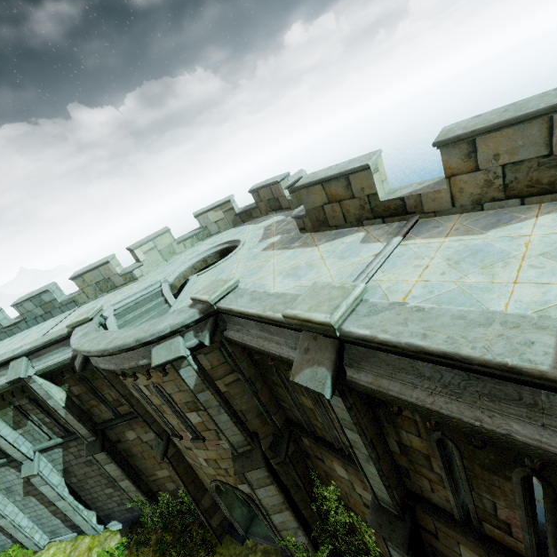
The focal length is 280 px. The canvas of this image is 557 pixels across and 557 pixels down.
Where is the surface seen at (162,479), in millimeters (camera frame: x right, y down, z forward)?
(-5566, 9590, 13539)

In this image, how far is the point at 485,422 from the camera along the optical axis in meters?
2.95

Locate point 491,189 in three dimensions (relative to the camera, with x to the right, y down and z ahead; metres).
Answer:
(3.76, -1.57, 5.02)

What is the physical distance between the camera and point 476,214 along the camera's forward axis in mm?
5283

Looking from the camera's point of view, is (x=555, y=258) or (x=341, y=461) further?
(x=341, y=461)

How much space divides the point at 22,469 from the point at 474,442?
18.2 metres

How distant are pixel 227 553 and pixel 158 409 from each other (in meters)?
7.76

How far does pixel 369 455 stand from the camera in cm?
494

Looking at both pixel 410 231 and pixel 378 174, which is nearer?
pixel 410 231

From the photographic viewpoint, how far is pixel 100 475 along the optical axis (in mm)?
13550

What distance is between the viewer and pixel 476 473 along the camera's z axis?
13.2 ft

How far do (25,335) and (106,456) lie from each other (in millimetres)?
6860

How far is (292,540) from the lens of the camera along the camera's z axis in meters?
9.23

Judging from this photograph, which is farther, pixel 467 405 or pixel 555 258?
pixel 555 258

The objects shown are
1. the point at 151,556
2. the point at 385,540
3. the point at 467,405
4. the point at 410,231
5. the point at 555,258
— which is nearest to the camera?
the point at 467,405

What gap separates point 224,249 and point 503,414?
37.3 feet

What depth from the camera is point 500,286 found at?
347 centimetres

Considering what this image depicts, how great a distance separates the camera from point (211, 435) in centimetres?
879

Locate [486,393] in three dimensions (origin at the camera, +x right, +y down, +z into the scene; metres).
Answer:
(2.17, 1.20, 2.96)

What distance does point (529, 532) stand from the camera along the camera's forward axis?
3.96 metres

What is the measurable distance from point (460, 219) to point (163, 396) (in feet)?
28.6

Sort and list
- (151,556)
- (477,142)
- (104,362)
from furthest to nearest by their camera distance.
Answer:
1. (151,556)
2. (104,362)
3. (477,142)

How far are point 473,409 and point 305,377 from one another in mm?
2074
